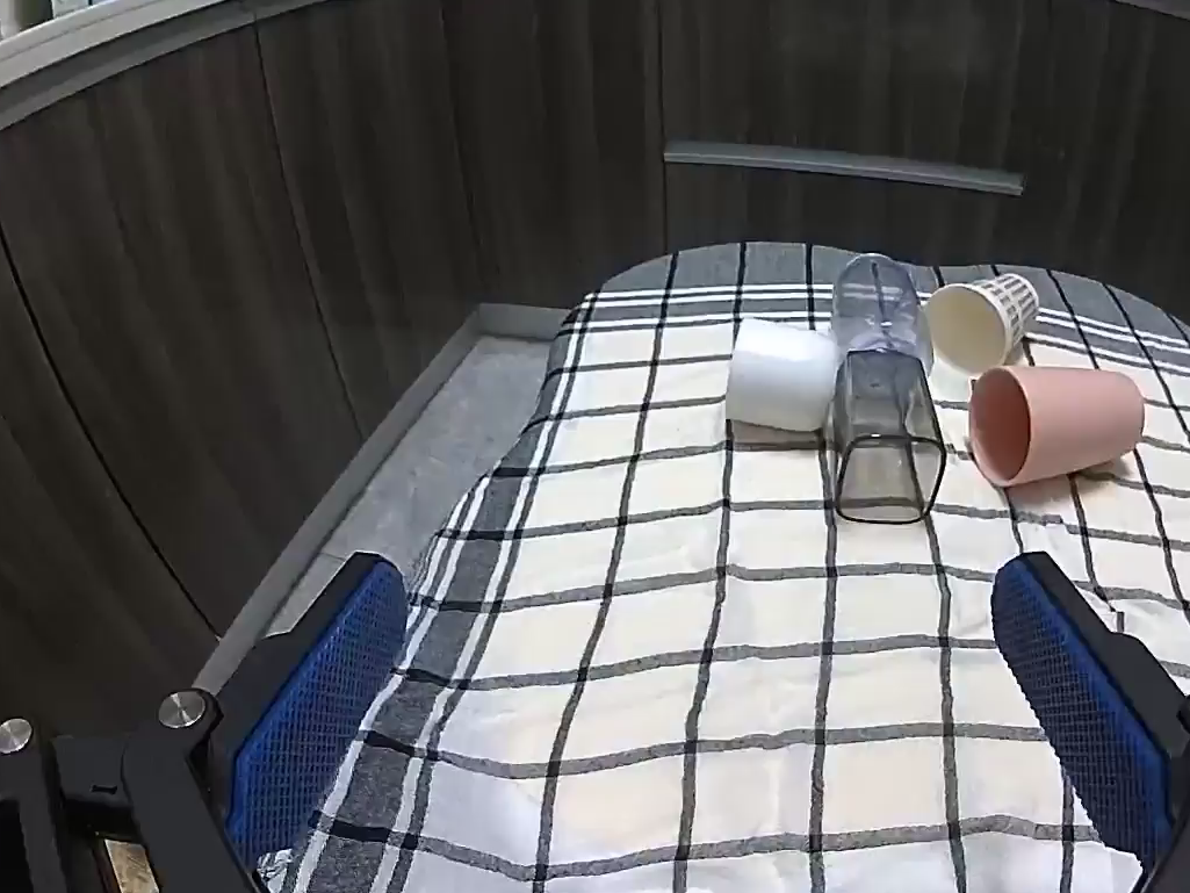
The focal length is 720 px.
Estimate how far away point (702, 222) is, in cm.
120.5
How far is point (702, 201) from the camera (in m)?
1.18
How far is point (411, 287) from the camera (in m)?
1.13
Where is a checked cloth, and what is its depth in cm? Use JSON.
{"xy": [697, 744], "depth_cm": 28.6}
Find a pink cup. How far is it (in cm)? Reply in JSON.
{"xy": [1039, 425], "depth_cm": 38.0}
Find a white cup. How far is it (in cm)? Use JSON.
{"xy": [780, 377], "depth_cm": 43.5}
